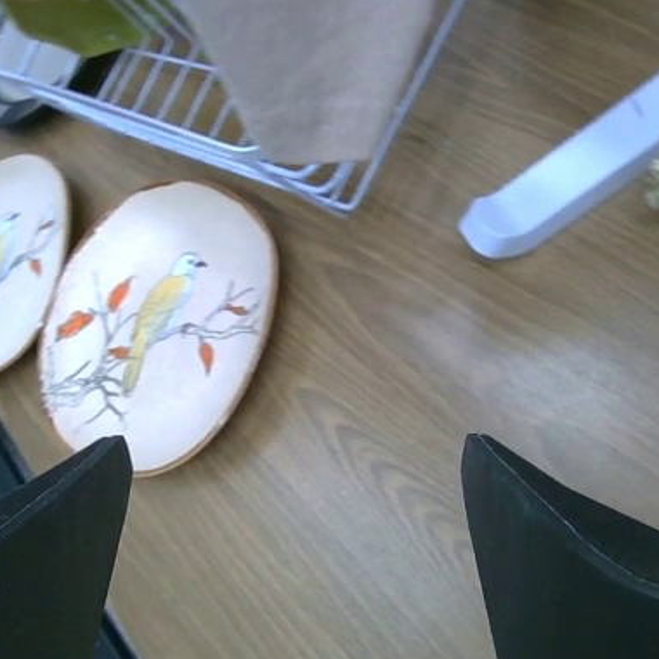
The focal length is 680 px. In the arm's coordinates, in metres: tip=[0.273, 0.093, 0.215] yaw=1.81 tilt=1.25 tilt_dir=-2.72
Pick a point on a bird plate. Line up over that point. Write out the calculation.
Bird plate: pixel (155, 328)
Going straight down, the gripper lands at: (518, 525)
Error right in the picture ≈ -0.222 m
Error up in the picture ≈ 0.138 m
Picture right, in the arm's axes = (cos(yaw), sin(yaw)) = (cos(1.81), sin(1.81)) = (-0.237, 0.972)
Picture up, in the arm's axes = (-sin(yaw), cos(yaw)) = (-0.972, -0.237)
Move = error right × picture right + error up × picture up = -0.222 × (-0.237, 0.972) + 0.138 × (-0.972, -0.237) = (-0.082, -0.248) m
New position = tip + move = (0.273, 0.093) + (-0.082, -0.248) = (0.191, -0.155) m
Length of the move = √((-0.082)² + (-0.248)²) = 0.261 m
Lined up before moving (within 0.02 m)? 0.261 ≥ 0.02, so no
